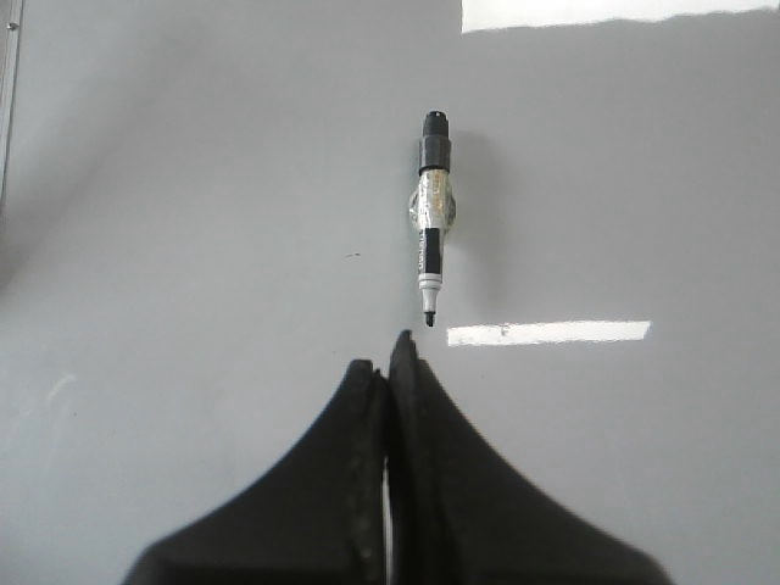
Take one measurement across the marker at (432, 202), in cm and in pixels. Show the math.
Actual size ≈ 13.6 cm
Opposite edges: (432, 111), (432, 326)
Size in pixels = 326 − 111 = 215 px
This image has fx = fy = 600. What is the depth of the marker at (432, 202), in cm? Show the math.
Depth = focal length × actual size ÷ size in pixels = 600 × 13.6 ÷ 215 = 38.0 cm
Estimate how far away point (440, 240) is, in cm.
35.7
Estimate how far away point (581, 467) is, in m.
0.350
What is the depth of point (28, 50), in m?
0.423
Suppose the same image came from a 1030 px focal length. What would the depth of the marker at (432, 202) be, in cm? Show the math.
Depth = focal length × actual size ÷ size in pixels = 1030 × 13.6 ÷ 215 = 65.2 cm
